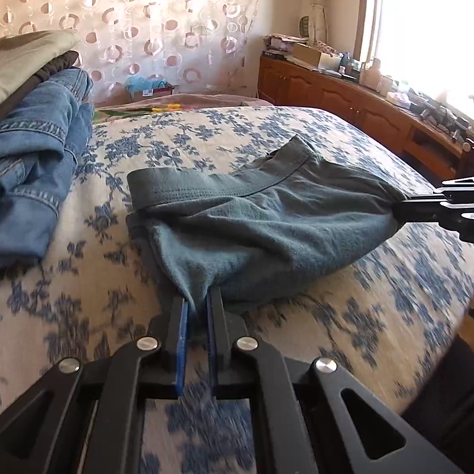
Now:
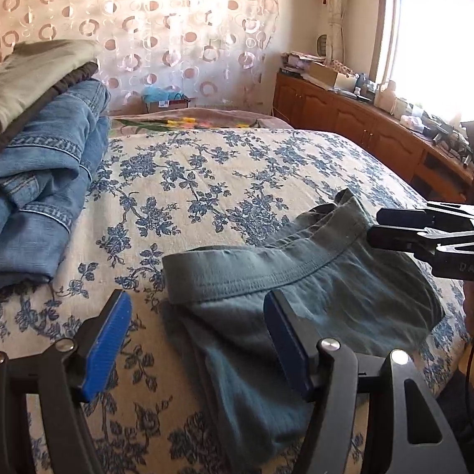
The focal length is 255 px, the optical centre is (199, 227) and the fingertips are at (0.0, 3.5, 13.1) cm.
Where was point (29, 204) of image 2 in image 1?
[16, 187]
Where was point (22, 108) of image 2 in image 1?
[6, 95]
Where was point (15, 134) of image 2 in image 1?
[0, 121]
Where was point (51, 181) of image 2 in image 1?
[36, 164]
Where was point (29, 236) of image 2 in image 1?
[17, 219]
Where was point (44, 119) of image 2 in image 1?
[27, 106]
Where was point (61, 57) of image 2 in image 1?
[42, 46]
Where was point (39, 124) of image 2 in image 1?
[22, 110]
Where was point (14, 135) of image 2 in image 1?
out of view
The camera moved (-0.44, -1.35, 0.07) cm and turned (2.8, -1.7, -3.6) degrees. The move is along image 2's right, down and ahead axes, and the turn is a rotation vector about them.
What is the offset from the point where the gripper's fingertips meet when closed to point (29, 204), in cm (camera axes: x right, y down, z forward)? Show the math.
Match in image 1: (16, 187)
Lens distortion: too large to triangulate
Depth ≈ 16.9 cm
Right of the camera ≈ -13.5 cm
Down from the camera ≈ -1.9 cm
From the fingertips = (right, down, depth) - fingertips = (-13.5, -1.9, 16.9) - (0.0, 3.5, 13.1) = (-13.5, -5.4, 3.8) cm
Between the fingers? no
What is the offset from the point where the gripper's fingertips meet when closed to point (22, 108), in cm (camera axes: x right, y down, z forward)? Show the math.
Match in image 1: (6, 95)
Lens distortion: too large to triangulate
Depth ≈ 13.5 cm
Right of the camera ≈ -12.6 cm
Down from the camera ≈ -8.5 cm
From the fingertips = (right, down, depth) - fingertips = (-12.6, -8.5, 13.5) - (0.0, 3.5, 13.1) = (-12.6, -12.0, 0.4) cm
Between the fingers? no
